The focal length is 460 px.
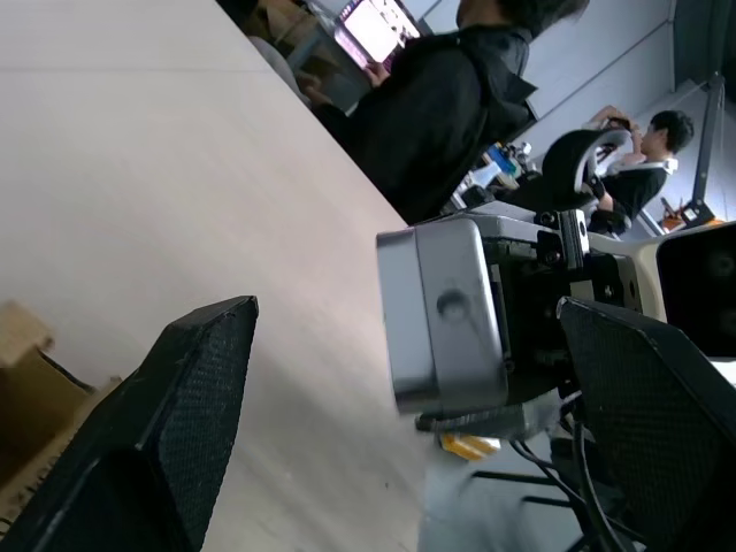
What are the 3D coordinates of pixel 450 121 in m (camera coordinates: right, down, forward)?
(0.150, -0.300, 0.878)

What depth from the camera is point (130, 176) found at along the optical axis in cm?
28.8

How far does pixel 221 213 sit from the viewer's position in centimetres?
33.9

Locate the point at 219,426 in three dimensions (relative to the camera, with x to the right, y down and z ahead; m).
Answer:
(-0.026, 0.026, 0.078)

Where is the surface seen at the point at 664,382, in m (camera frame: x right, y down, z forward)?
(0.043, 0.016, 0.068)

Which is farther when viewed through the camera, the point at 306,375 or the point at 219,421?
the point at 306,375

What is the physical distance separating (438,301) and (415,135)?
831mm

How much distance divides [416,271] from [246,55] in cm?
59.3

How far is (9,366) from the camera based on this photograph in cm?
14.1

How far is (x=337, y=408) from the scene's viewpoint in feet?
1.026

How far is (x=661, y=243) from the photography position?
0.152m

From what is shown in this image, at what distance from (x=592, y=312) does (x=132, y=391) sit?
82 millimetres

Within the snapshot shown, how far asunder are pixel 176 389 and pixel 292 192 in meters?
0.403

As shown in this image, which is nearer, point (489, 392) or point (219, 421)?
point (219, 421)

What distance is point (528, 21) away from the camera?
91.6 cm

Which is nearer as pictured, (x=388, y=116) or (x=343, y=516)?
(x=343, y=516)

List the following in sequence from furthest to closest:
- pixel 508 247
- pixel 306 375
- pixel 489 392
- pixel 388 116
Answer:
1. pixel 388 116
2. pixel 306 375
3. pixel 508 247
4. pixel 489 392

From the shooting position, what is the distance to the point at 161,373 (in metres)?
0.066

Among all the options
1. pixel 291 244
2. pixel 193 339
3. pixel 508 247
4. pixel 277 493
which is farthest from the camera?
pixel 291 244

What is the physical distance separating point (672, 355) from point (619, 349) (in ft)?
0.037

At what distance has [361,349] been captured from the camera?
380mm

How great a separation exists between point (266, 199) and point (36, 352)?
0.888 feet

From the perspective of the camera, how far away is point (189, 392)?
0.066m
